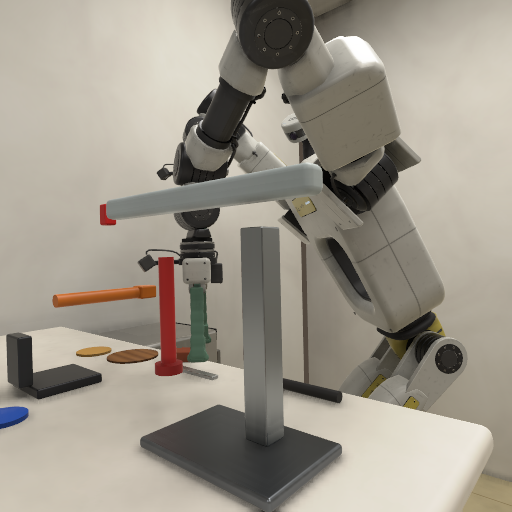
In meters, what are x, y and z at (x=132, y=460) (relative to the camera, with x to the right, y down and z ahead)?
(-0.125, 0.207, 0.406)

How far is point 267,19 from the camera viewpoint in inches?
20.15

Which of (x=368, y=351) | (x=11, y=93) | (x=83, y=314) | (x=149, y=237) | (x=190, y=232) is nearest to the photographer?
(x=190, y=232)

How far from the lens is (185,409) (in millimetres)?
535

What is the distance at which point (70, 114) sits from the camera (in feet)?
4.339

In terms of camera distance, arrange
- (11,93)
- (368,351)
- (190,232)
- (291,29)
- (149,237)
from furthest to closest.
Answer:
(368,351)
(149,237)
(11,93)
(190,232)
(291,29)

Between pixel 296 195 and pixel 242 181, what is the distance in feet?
0.217

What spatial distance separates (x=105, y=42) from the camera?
141.9 centimetres

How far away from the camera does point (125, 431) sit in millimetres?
473

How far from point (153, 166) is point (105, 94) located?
0.297m

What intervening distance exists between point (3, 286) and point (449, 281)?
1.938 m

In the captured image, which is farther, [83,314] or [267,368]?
[83,314]

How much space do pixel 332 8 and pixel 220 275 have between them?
7.741 ft

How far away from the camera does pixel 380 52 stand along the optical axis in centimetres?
225.9

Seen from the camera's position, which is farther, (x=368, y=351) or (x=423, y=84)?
(x=368, y=351)

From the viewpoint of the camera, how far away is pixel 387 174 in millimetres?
794

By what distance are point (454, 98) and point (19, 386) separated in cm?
219.3

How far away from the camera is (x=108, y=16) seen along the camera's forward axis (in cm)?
142.9

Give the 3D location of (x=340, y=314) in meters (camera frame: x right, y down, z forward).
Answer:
(0.518, 0.359, 2.465)

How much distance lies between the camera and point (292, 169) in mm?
376

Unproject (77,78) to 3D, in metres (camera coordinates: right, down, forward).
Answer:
(-0.596, -0.592, 1.342)

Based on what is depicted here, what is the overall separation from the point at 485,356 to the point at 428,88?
4.552ft

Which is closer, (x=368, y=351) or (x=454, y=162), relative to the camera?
(x=454, y=162)
